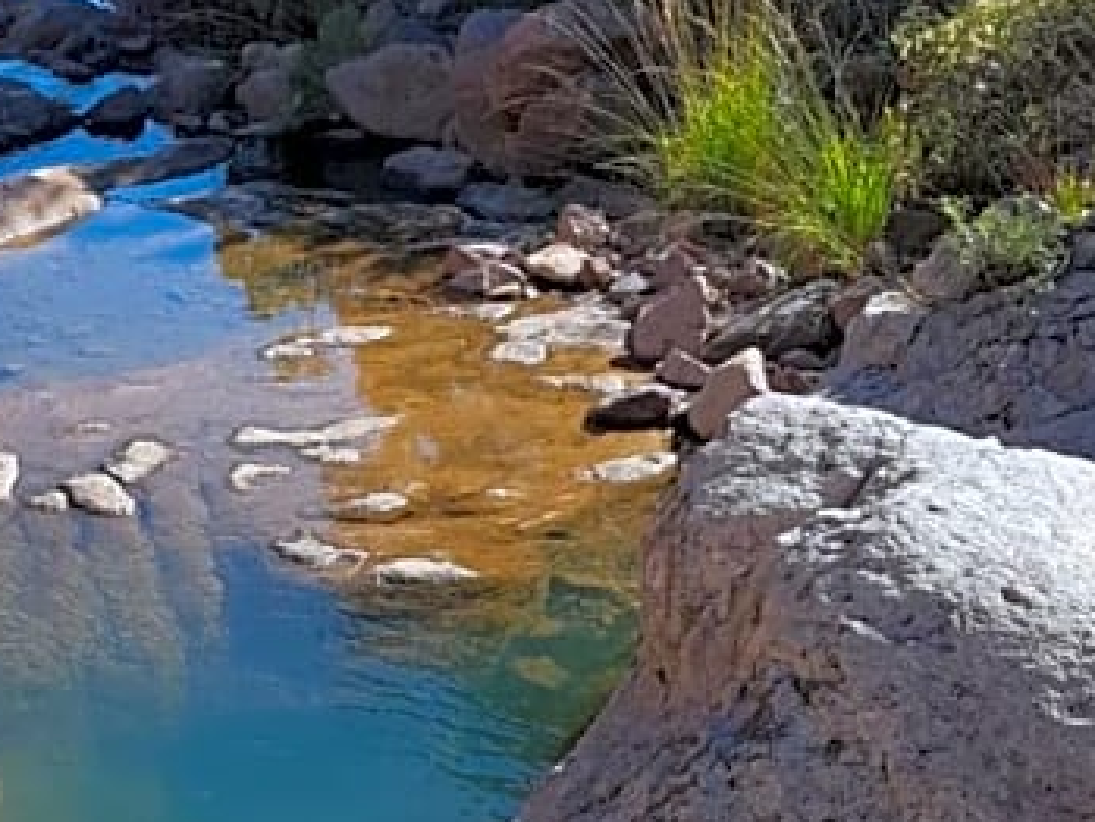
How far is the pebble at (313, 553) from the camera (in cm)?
763.1
